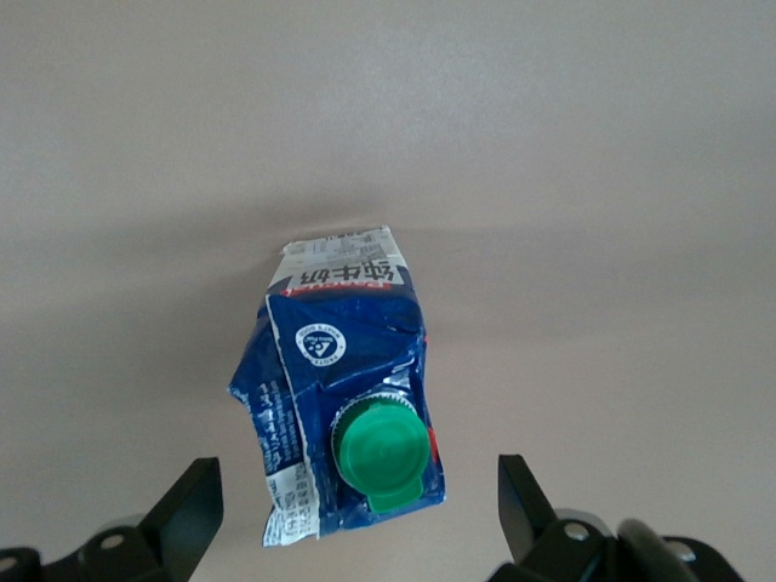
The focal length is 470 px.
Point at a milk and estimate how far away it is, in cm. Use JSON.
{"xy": [346, 365], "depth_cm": 15.5}
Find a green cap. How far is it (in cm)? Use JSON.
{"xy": [378, 452], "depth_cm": 15.0}
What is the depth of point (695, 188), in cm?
34.2
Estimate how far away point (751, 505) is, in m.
0.434
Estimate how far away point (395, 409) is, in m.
0.152
